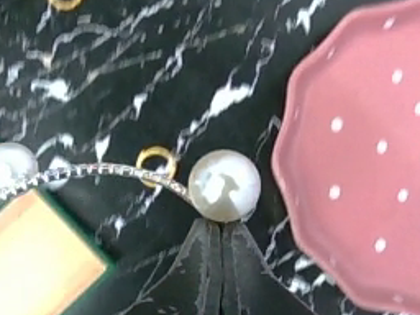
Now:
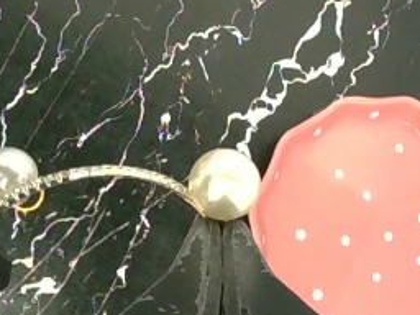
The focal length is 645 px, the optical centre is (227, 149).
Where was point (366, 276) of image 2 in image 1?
[392, 191]
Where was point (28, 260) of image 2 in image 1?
[48, 57]
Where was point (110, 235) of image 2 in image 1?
[138, 60]
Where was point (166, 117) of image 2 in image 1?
out of view
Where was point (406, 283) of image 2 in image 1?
out of view
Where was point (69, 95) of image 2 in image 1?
out of view
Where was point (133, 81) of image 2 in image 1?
out of view
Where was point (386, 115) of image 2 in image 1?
out of view
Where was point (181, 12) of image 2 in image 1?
out of view
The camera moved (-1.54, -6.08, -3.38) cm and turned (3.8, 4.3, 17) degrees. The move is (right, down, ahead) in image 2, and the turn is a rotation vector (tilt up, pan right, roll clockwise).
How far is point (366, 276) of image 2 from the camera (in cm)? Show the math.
Same point in image 1: (392, 191)
Lens distortion: small
With the camera's turn undone = (392, 191) rotated by (-3.8, -4.3, -17) degrees = (354, 190)
Parallax in y = 190 - 276 = -86 px
Pixels from centre = 190 - 149 = 41 px
Depth = (focal length * move down - pixels from centre * move ahead) / parallax = (645 * (-6.08) - 41 * (-3.38)) / (-86) = (-3921.6 - (-138.58)) / (-86) = -3783.02 / (-86) = 44.0 cm
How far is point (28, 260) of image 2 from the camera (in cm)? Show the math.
Same point in image 1: (48, 57)
Lens distortion: small
With the camera's turn undone = (48, 57) rotated by (-3.8, -4.3, -17) degrees = (-17, 163)
Parallax in y = 163 - 260 = -97 px
Pixels from centre = 163 - 149 = 14 px
Depth = (focal length * move down - pixels from centre * move ahead) / parallax = (645 * (-6.08) - 14 * (-3.38)) / (-97) = (-3921.6 - (-47.32)) / (-97) = -3874.28 / (-97) = 39.9 cm
